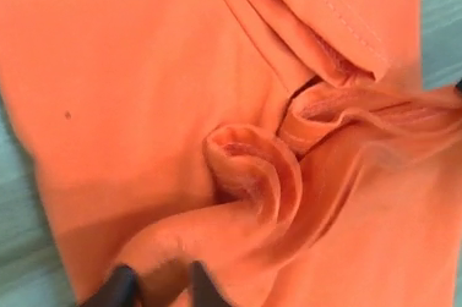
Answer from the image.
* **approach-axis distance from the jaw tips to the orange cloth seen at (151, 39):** 80 mm
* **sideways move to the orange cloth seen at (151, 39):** 4 mm left
